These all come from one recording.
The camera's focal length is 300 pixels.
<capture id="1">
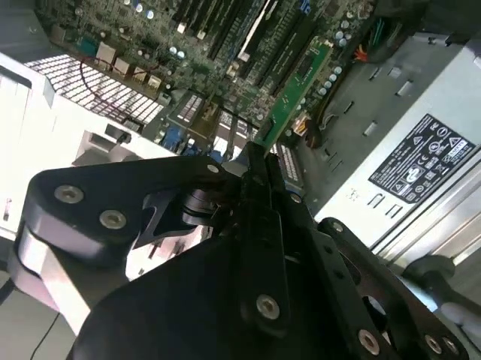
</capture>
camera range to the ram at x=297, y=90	16.3 cm.
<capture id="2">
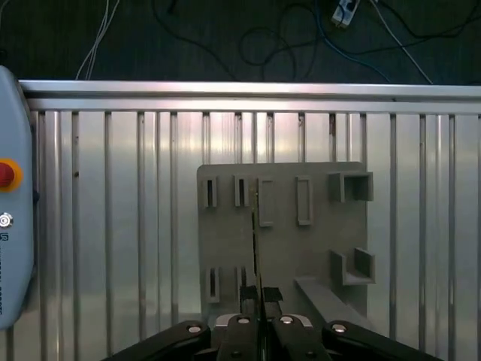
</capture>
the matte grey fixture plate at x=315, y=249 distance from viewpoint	36.6 cm.
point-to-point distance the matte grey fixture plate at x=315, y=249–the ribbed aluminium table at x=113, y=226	24.9 cm.
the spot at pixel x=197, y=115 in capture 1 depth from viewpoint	29.9 cm.
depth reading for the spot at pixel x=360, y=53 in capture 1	29.5 cm.
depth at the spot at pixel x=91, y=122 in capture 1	21.9 cm.
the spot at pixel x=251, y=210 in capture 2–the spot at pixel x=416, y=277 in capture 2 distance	23.3 cm.
